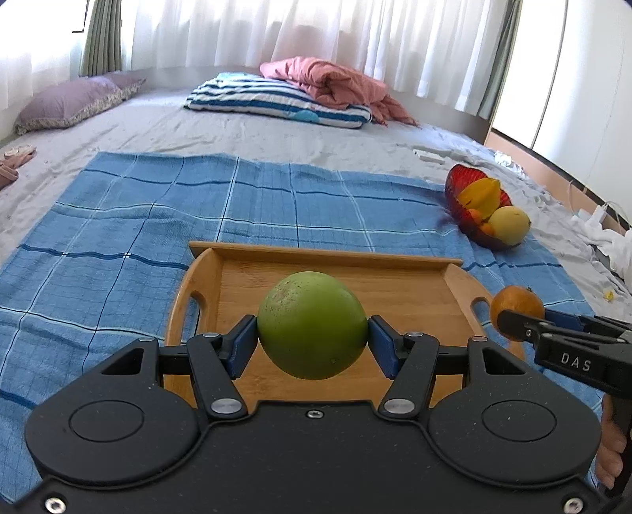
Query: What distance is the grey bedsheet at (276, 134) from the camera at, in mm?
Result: It's 809mm away.
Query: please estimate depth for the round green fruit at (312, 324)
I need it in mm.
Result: The round green fruit at (312, 324) sits about 127mm away.
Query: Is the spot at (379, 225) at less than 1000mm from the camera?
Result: yes
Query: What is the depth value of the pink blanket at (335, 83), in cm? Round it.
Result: Approximately 97cm.
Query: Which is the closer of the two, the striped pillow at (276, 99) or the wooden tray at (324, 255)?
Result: That would be the wooden tray.
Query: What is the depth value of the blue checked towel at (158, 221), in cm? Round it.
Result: It's roughly 36cm from the lens.
